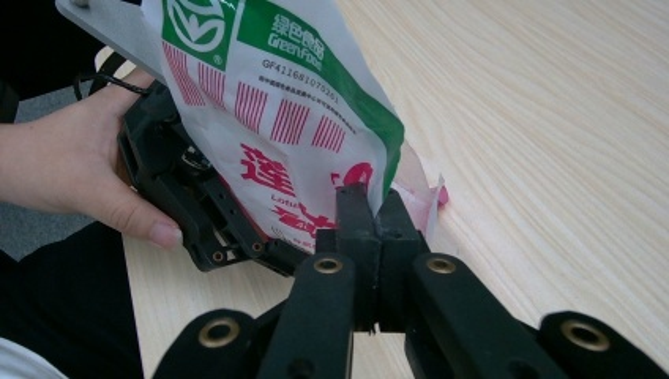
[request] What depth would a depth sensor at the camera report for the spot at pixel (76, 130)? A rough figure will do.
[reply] ~18 centimetres.
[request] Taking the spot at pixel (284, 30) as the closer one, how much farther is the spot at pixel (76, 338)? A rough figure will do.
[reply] ~20 centimetres.
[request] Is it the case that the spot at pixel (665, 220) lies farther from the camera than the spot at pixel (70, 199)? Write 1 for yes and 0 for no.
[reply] 1
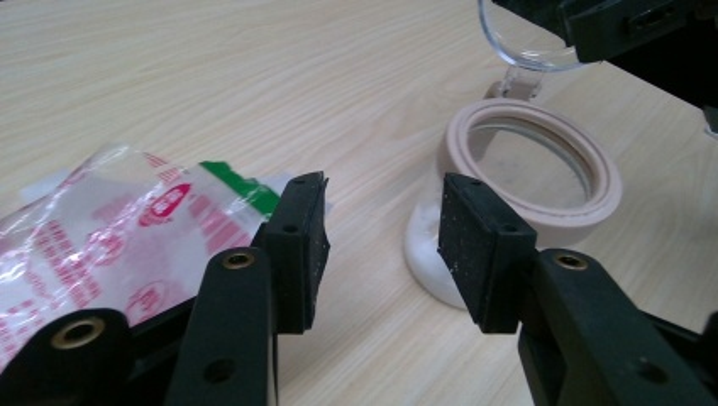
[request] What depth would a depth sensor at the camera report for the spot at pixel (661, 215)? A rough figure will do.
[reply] ~28 centimetres.
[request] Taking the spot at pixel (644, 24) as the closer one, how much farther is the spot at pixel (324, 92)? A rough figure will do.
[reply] ~17 centimetres.
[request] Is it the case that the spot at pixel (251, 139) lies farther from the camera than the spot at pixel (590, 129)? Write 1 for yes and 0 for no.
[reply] 0
